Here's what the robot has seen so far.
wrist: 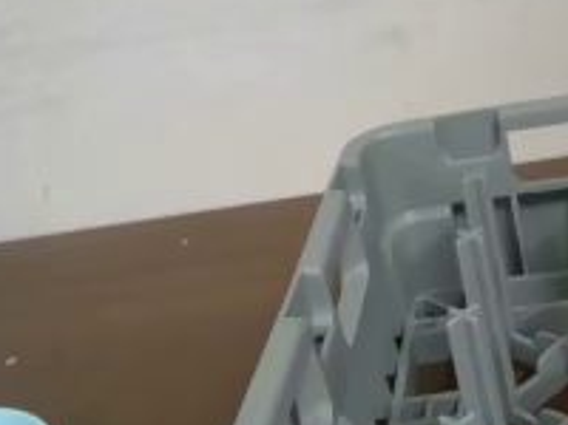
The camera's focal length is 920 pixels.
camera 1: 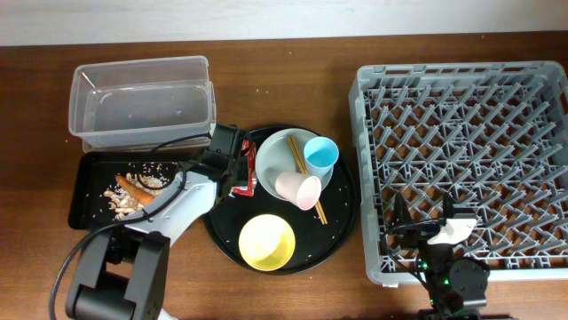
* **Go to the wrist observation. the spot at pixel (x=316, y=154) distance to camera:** 0.65 m
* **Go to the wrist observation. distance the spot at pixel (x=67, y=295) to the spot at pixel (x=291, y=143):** 0.18 m
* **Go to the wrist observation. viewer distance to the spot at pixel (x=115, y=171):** 0.69 m
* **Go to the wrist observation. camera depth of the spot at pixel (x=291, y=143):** 0.65 m
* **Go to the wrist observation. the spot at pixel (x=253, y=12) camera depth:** 0.62 m
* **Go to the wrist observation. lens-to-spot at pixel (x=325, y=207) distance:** 0.37 m
